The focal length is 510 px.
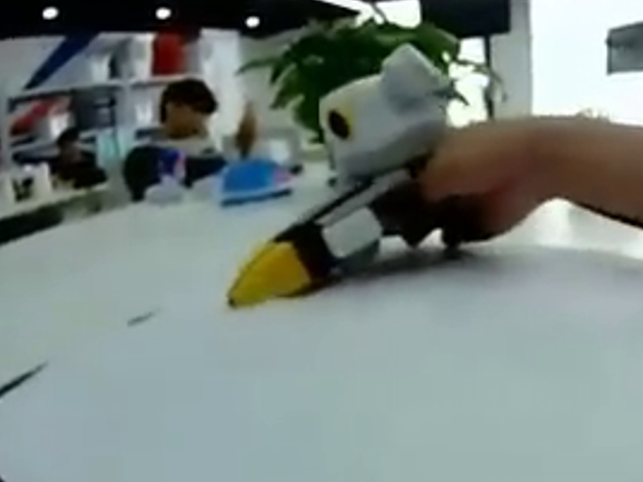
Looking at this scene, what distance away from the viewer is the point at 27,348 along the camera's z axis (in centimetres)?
30.3

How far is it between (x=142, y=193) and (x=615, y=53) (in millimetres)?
2747

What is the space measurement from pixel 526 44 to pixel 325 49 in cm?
486.9

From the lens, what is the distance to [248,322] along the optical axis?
299mm

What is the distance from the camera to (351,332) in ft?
0.878

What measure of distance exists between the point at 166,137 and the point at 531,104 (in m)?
4.094

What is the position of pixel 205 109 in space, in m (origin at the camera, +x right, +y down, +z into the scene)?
(-0.442, -0.514, 1.863)

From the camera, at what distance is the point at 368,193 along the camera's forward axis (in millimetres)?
327

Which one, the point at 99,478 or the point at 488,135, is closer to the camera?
the point at 99,478

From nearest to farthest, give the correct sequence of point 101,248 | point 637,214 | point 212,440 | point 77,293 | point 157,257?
point 212,440
point 637,214
point 77,293
point 157,257
point 101,248

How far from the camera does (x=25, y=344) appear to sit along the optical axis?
315 millimetres

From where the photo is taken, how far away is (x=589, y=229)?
514 mm

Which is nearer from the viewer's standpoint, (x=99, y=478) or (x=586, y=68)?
(x=99, y=478)

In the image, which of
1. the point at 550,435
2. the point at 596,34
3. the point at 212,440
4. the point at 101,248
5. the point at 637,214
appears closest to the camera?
the point at 550,435

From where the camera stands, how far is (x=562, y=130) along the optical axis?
0.319 meters

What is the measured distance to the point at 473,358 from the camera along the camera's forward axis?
0.223 m

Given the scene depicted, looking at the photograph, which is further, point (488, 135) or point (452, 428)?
point (488, 135)

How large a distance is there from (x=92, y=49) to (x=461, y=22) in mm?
4549

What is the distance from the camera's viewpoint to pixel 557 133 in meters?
0.320

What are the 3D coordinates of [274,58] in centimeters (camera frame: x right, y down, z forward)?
(-8.3, -31.1, 82.1)

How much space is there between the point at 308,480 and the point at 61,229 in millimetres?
1026

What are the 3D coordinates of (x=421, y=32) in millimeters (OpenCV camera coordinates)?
(142, -331, 735)

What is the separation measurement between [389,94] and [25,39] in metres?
5.747
